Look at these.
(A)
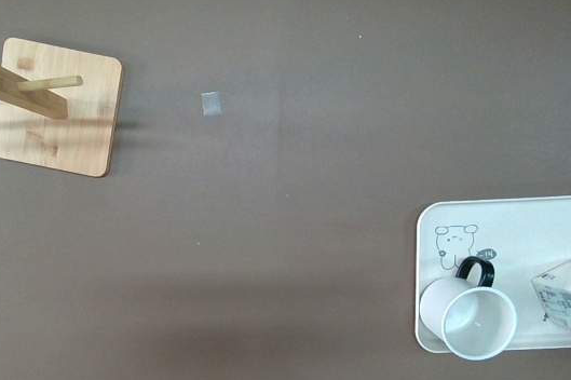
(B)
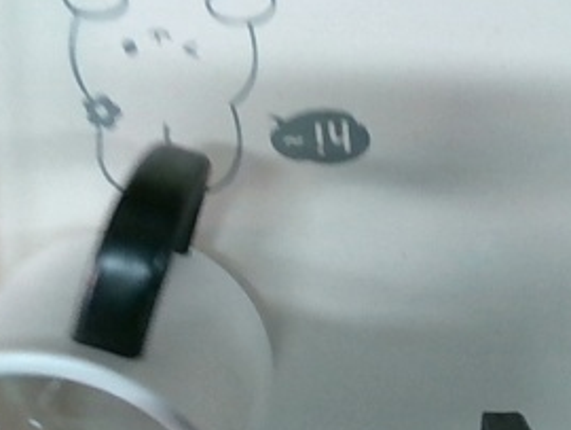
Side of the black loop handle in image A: right.
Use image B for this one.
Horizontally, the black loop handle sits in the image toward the left.
